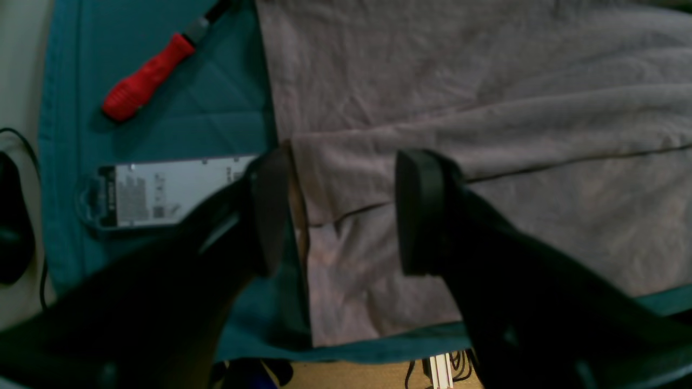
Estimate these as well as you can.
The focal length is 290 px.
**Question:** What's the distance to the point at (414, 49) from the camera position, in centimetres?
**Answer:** about 21.6 cm

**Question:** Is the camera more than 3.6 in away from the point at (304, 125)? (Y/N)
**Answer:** Y

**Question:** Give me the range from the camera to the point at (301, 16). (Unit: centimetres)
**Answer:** about 22.1 cm

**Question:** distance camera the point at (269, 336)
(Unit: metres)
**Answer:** about 0.216 m

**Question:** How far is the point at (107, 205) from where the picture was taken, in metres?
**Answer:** about 0.210 m

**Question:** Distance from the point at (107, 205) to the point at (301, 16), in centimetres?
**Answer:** about 19.9 cm

